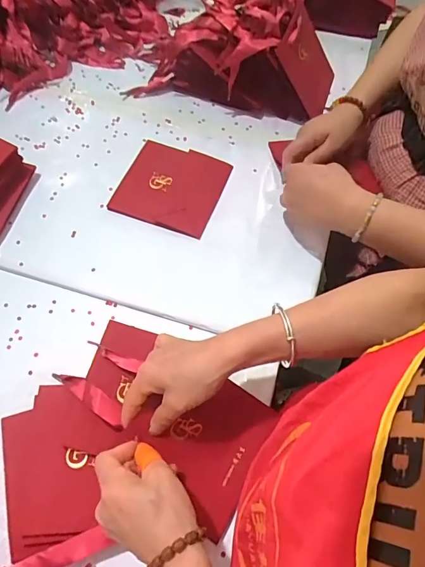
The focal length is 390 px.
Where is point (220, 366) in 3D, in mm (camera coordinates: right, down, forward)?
(7, 71, 338)

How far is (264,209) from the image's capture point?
1.834 ft

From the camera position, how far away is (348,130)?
1.735 feet

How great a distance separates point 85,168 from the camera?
0.591m

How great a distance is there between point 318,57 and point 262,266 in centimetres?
37.6

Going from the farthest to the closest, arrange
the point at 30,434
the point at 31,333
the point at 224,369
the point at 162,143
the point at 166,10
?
the point at 166,10 → the point at 162,143 → the point at 31,333 → the point at 30,434 → the point at 224,369

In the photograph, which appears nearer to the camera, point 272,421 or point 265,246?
point 272,421

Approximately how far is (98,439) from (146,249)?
238 mm

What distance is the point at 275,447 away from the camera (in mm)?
361

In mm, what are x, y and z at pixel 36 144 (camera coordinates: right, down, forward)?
(-272, -214, 610)

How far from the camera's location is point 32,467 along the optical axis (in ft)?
1.333

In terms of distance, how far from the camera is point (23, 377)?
1.495ft

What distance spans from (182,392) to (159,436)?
0.074 metres

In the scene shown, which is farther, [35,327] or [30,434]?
[35,327]

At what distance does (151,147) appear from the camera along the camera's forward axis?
0.608 meters

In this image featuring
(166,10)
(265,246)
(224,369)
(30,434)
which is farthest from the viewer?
(166,10)

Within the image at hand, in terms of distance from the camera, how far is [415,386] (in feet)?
0.589

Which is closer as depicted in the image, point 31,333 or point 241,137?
point 31,333

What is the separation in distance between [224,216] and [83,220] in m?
0.196

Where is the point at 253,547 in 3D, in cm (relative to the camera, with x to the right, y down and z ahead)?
(3.3, 21.0, 31.5)

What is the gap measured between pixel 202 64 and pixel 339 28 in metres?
0.322

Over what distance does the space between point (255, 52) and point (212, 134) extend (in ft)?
0.411

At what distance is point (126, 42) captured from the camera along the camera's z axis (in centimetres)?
70.9
